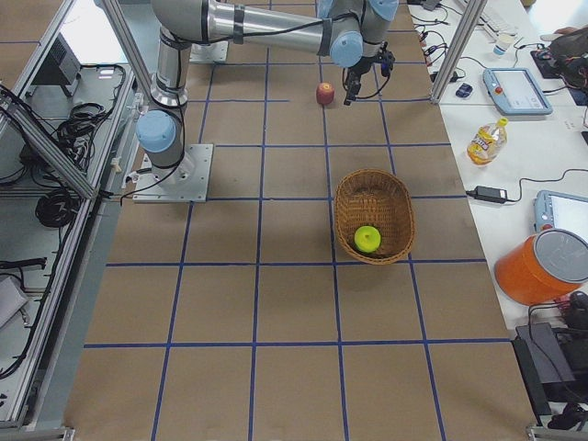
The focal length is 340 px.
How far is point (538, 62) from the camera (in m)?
1.640
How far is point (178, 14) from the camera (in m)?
0.719
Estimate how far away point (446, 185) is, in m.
1.201
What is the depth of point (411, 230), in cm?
104.4
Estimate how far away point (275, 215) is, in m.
1.150
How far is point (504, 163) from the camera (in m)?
1.348
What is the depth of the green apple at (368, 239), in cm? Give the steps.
Opposite edges: (355, 239), (380, 239)
Physical span ≈ 7.6 cm
Span in pixels = 380 - 355 = 25 px
Depth = focal length · physical span / span in pixels = 340 · 7.6 / 25 = 103.4 cm
